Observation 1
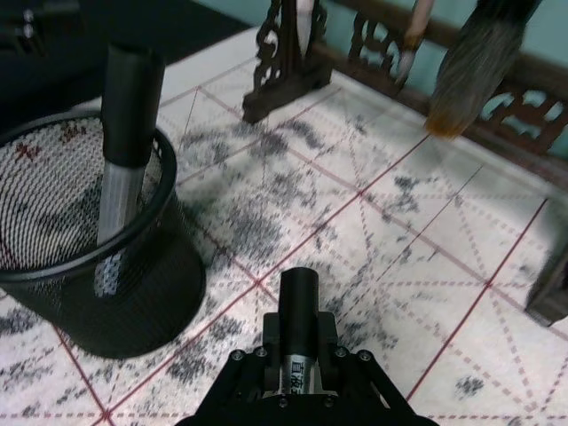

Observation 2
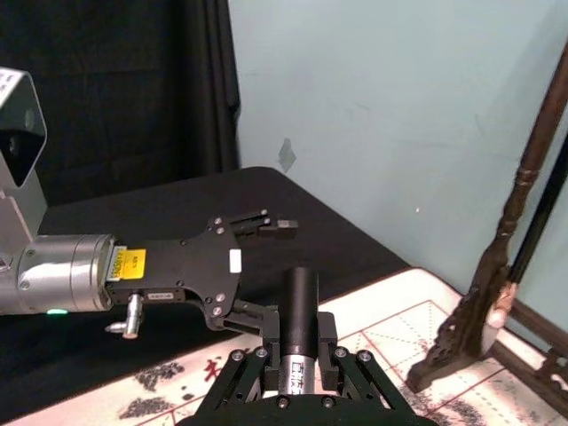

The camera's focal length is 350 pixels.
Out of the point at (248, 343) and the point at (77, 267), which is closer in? The point at (77, 267)
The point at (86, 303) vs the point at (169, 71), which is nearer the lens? The point at (86, 303)
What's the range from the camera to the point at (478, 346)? Roughly 0.278 meters
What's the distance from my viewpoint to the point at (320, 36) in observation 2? Roughly 0.534 meters
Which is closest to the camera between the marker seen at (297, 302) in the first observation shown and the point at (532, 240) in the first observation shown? The marker seen at (297, 302) in the first observation shown
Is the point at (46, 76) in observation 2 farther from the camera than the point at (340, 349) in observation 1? Yes
